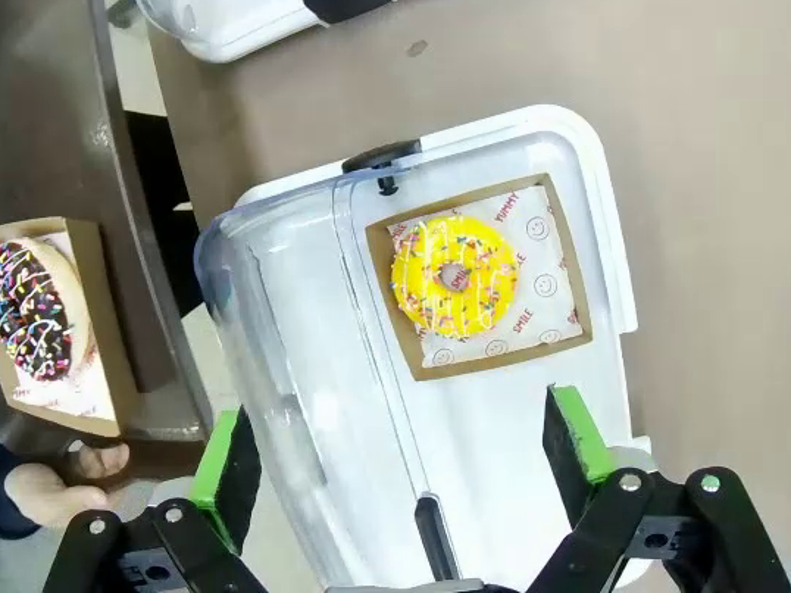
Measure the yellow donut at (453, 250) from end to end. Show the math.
Actual size ≈ 9.3 cm
Edge pixels: (397, 252), (513, 298)
Apparent size = √((513 − 397)² + (298 − 252)²) = 125 px
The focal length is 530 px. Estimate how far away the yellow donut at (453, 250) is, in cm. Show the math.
Distance from the camera = focal length × actual size ÷ apparent size = 530 × 9.3 ÷ 125 = 39.4 cm
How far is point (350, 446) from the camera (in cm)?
47.0
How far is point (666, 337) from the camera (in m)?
0.388
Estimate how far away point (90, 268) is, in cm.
27.4
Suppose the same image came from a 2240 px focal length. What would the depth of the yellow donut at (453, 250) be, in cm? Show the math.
Distance from the camera = focal length × actual size ÷ apparent size = 2240 × 9.3 ÷ 125 = 166.7 cm
